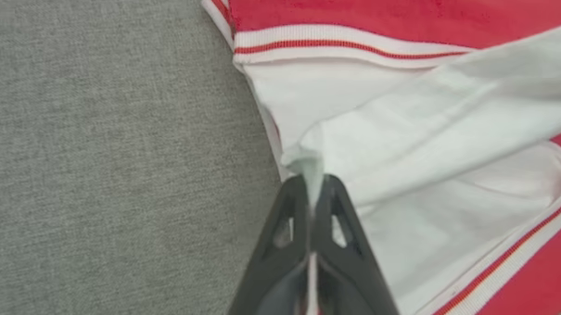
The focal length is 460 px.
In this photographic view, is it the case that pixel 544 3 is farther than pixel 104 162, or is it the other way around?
pixel 544 3

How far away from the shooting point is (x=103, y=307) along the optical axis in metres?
0.169

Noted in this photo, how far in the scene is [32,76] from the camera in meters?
0.181

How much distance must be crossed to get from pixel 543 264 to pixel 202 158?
161 mm

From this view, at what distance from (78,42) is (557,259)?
23.3 centimetres

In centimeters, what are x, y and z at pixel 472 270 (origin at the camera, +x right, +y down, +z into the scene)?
(8.5, 5.0, 19.6)

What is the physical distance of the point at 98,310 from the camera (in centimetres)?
16.8

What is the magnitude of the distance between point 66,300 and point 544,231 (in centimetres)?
20.3

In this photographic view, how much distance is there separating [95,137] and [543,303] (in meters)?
0.209

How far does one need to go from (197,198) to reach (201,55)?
0.062 metres

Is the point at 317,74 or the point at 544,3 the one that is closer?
the point at 317,74

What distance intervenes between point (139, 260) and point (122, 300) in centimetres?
1.6

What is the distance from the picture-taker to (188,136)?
0.612 feet

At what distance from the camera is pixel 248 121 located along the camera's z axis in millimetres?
193

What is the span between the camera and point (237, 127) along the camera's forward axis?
0.191 m

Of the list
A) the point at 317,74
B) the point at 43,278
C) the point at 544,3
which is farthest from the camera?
the point at 544,3

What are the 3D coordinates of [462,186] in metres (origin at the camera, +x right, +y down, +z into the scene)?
(0.079, 0.013, 0.194)

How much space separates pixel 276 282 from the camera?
75mm

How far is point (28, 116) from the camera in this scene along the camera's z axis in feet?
0.581

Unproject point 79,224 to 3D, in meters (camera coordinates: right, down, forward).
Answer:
(-0.076, 0.025, 0.172)

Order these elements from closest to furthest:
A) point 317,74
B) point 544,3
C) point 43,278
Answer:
point 43,278 → point 317,74 → point 544,3

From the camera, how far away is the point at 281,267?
7.8 centimetres
